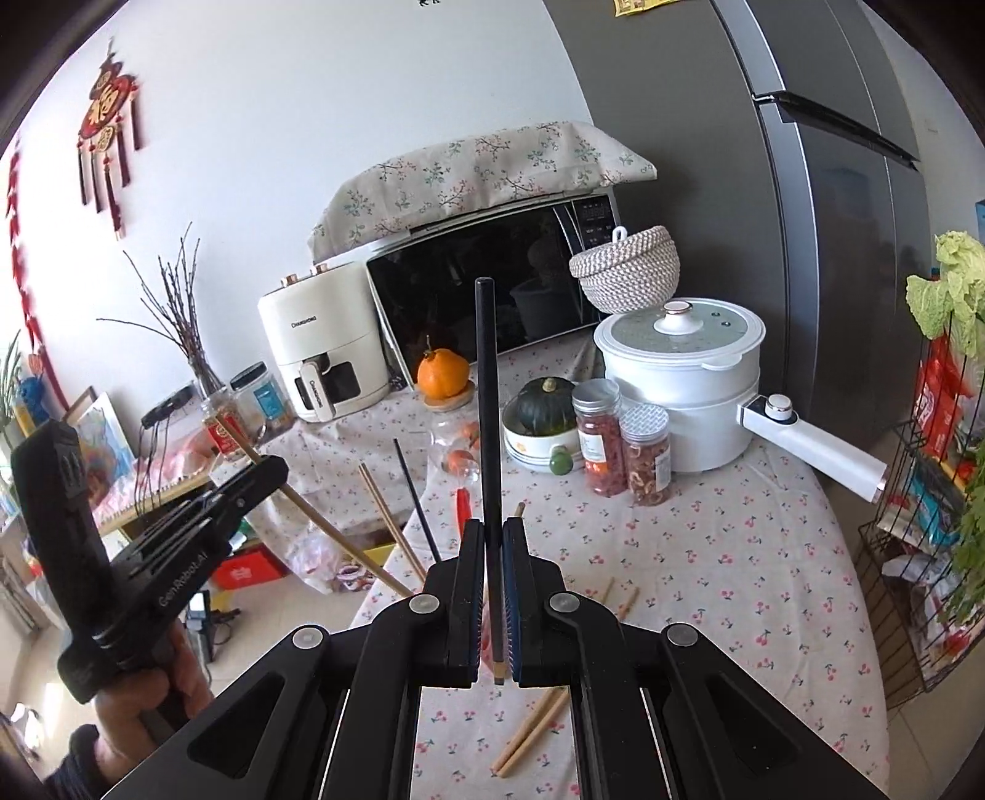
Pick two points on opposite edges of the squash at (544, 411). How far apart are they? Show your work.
Real size ≈ 8.4 cm
Edge pixels: (543, 378), (546, 435)
Apparent size = √((546 − 543)² + (435 − 378)²) = 57 px
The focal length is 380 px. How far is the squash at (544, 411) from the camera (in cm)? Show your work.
Distance from the camera = focal length × real size ÷ apparent size = 380 × 8.4 ÷ 57 = 56.0 cm
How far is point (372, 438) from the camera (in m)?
0.742
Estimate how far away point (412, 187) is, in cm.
49.1
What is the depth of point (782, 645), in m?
0.238
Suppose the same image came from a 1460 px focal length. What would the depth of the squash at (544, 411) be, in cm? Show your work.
Distance from the camera = focal length × real size ÷ apparent size = 1460 × 8.4 ÷ 57 = 215.2 cm
